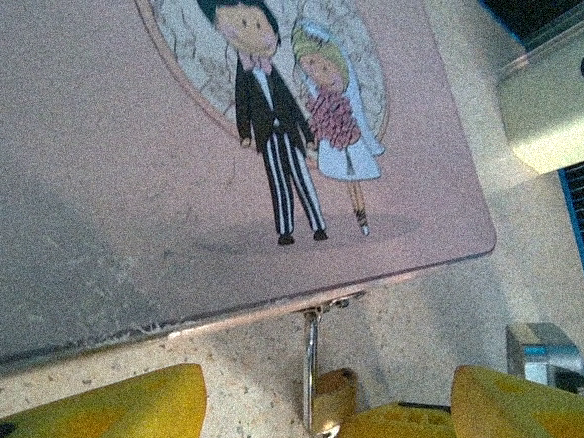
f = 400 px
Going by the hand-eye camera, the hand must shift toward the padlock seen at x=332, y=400 down.
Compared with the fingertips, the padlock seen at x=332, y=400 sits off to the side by 0.3 cm right.
